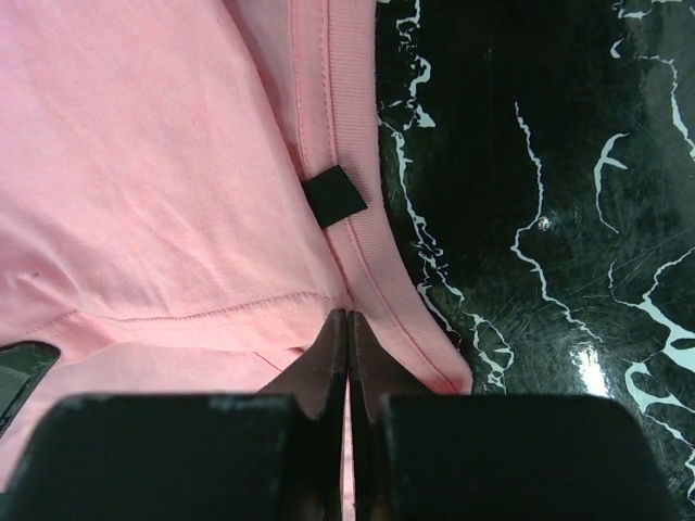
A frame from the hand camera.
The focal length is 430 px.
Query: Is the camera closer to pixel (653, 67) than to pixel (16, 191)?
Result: Yes.
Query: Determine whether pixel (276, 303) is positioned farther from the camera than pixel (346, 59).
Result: Yes.
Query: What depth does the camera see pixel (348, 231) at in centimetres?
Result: ~13.3 centimeters.
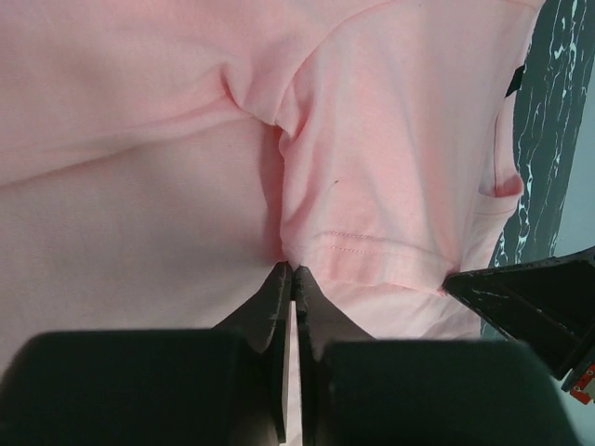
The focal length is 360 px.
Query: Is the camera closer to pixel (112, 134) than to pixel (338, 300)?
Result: Yes.
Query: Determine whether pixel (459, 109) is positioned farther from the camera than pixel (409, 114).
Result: Yes.
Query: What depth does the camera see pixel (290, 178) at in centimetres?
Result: ~14.0 centimeters.
